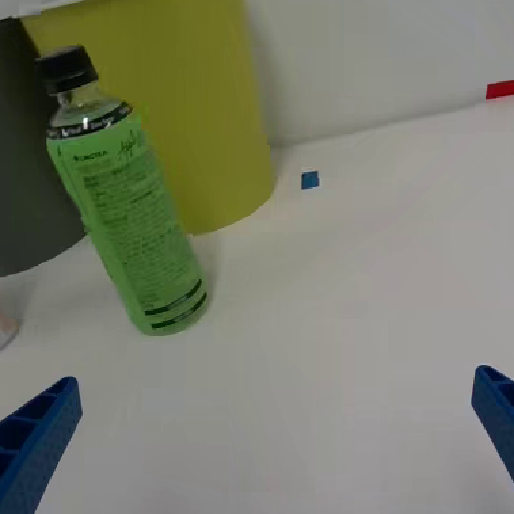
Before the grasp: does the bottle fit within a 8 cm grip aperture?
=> Yes
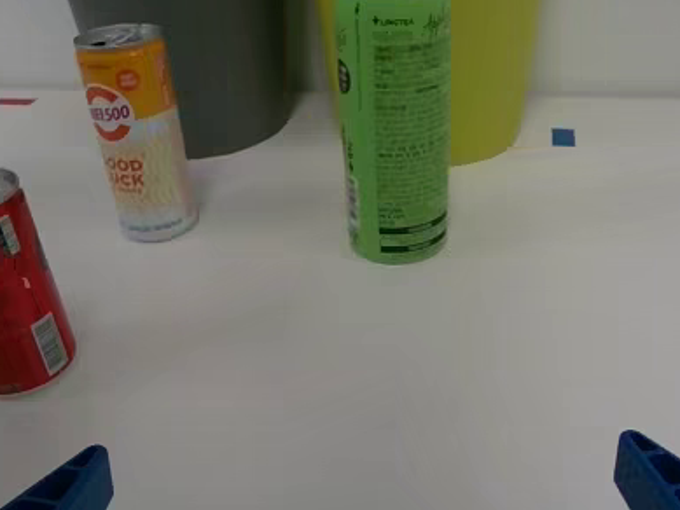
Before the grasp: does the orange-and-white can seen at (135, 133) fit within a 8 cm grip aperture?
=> Yes
